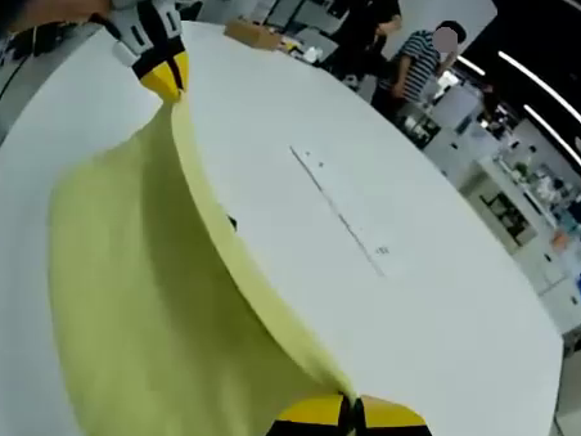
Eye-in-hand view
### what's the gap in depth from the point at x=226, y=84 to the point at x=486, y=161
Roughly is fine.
~128 cm

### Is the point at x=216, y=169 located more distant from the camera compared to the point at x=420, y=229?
no

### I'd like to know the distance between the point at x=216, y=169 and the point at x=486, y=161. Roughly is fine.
~240 cm

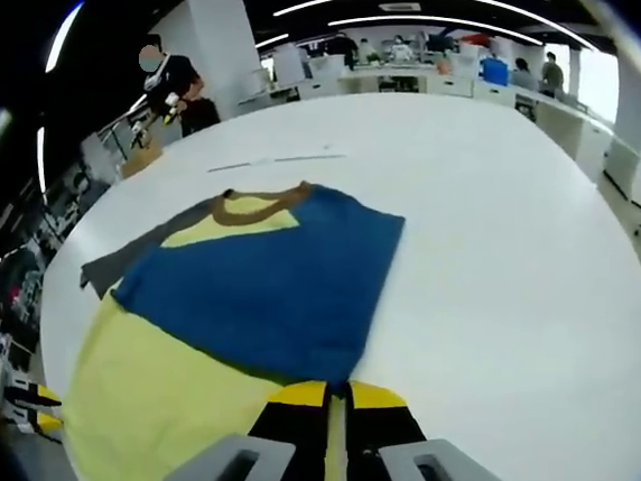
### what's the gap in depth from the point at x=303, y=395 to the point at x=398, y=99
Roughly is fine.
~53 cm

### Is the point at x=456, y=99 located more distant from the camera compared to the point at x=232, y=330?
yes

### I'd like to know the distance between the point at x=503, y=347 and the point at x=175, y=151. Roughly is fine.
~118 cm

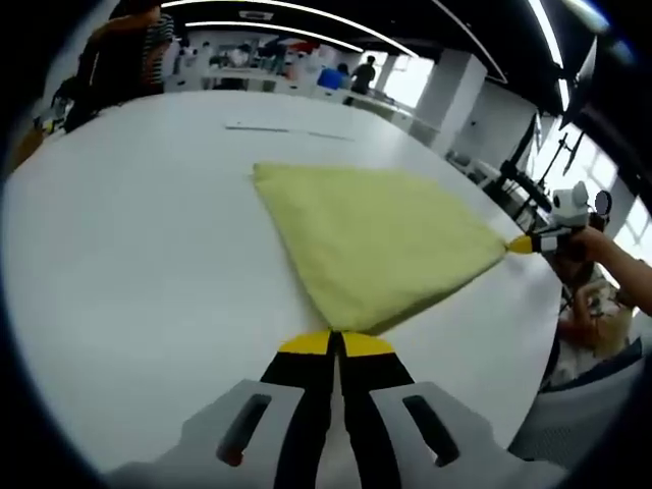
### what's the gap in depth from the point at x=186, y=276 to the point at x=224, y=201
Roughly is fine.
~7 cm

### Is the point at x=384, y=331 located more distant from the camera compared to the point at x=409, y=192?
no

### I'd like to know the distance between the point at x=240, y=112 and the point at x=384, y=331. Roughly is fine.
~55 cm

